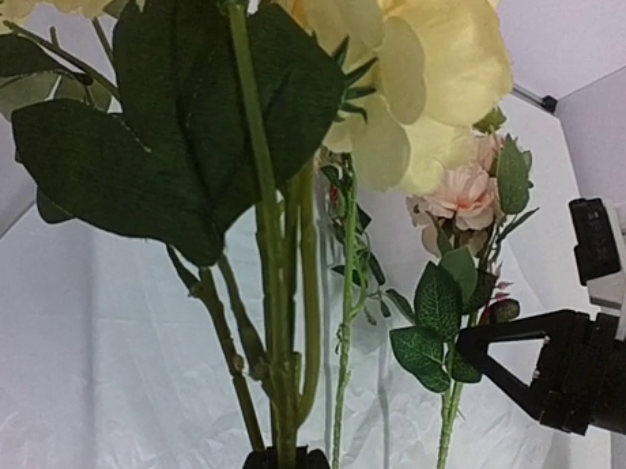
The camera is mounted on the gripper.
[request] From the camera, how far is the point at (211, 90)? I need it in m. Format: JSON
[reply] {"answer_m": 0.077}
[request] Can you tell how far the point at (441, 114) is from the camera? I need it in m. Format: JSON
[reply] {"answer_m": 0.077}
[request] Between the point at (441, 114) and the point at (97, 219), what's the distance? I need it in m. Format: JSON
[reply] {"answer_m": 0.070}
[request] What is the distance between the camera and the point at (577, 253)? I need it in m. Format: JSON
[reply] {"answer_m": 0.256}
